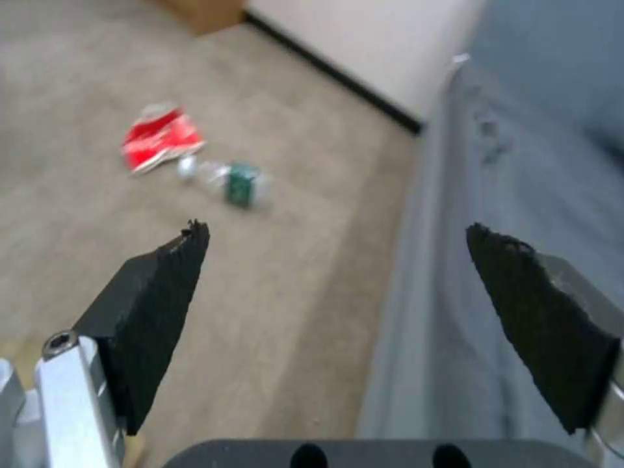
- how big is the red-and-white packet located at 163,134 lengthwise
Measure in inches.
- 6.2 inches
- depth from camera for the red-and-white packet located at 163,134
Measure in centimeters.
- 67.2 centimeters
